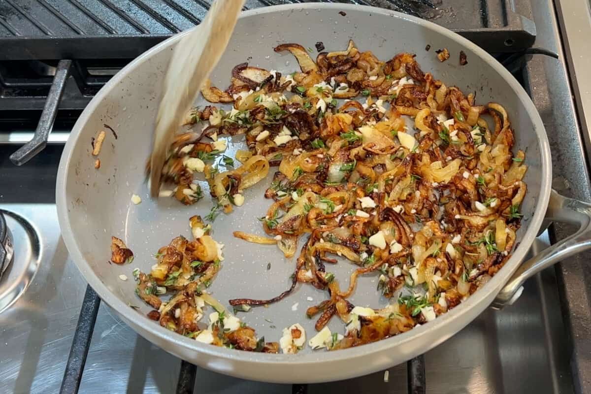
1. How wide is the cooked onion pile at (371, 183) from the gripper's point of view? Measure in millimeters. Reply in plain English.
roughly 205 mm
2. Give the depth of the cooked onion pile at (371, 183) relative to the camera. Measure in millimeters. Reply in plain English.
The depth is 476 mm.
